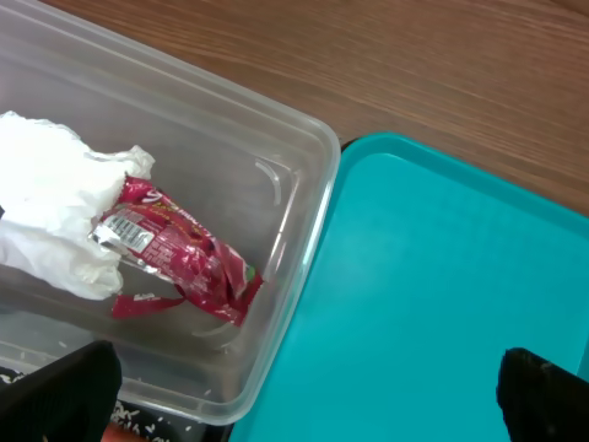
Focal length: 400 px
The depth of the point at (579, 189) is 0.370 meters.
Relative to the camera, the point at (222, 281) sits at a depth of 0.289 meters.
The point at (32, 408) appears at a camera distance of 0.069 meters.
The depth of the point at (112, 357) is 0.095 meters.
The real-world distance between the point at (234, 160) and the point at (231, 283) is approximately 0.101 meters.
The camera depth at the point at (231, 283) is 0.293 meters.
